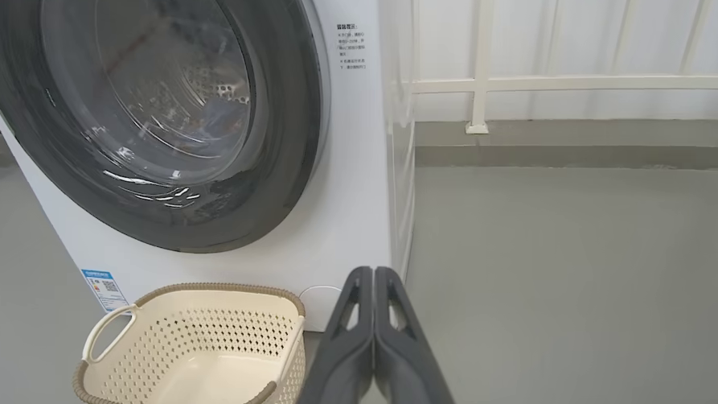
How far is the white railing seen at (650, 84) beyond the spot at pixel (30, 275) as seen from the camera?
214 mm
the depth at the spot at pixel (67, 195)?
573 mm
What's the depth of the spot at pixel (583, 113) in this frame?
1303 mm
Of the spot at pixel (66, 345) and the spot at pixel (324, 142), which is a longer way from the camera?
the spot at pixel (66, 345)
distance from camera to the spot at pixel (29, 83)?
511 mm
The spot at pixel (40, 75) is how far from the camera?
511 mm
